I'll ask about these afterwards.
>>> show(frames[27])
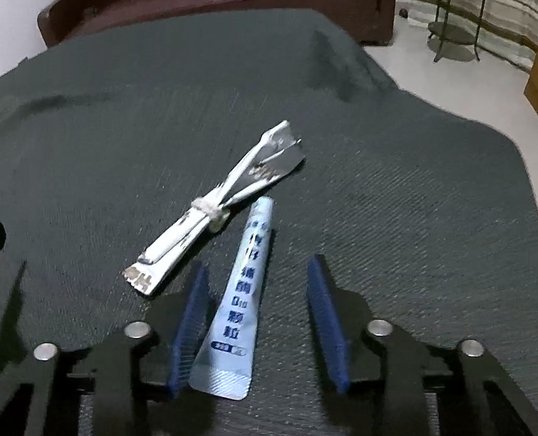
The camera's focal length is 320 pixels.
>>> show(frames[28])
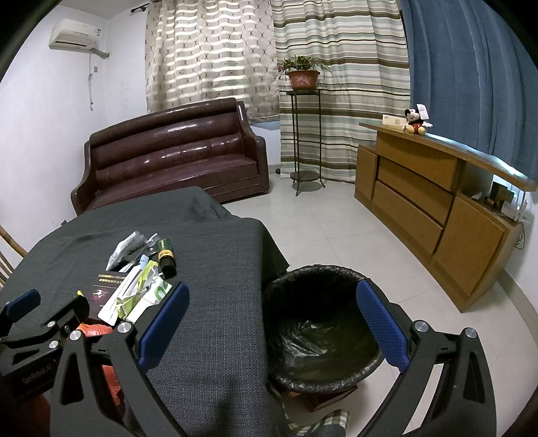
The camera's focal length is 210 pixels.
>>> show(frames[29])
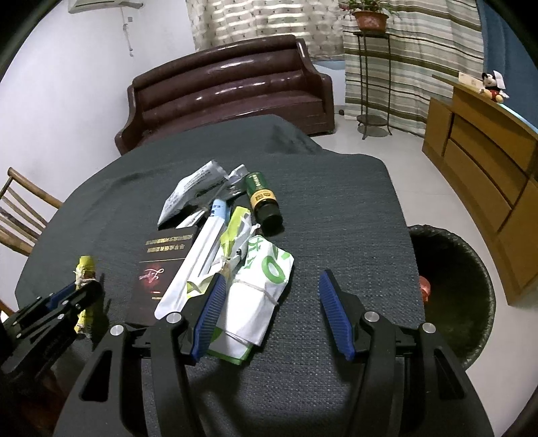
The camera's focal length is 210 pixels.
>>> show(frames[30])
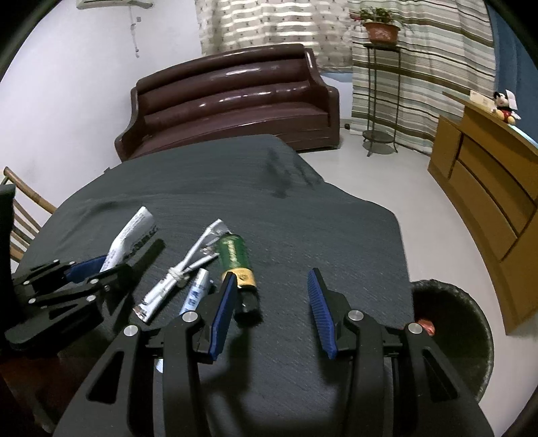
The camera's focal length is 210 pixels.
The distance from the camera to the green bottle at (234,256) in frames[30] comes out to 15.3 cm.
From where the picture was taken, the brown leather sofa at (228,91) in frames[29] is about 159.2 cm away.
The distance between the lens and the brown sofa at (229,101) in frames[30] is 160.9 cm.
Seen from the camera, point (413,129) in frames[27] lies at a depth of 19.1 cm.
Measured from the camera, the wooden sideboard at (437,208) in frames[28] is 77.3 cm away.
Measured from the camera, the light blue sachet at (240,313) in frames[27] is 12.4 cm away.
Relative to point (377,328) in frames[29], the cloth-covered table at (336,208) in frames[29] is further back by 11.9 cm.
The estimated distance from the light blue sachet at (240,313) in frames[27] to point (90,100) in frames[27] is 24.9 cm.
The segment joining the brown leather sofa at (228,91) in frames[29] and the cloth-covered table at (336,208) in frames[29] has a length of 192.8 cm.
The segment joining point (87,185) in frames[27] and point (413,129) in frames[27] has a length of 22.1 cm.
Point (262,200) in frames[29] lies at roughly 17.7 cm from the camera.
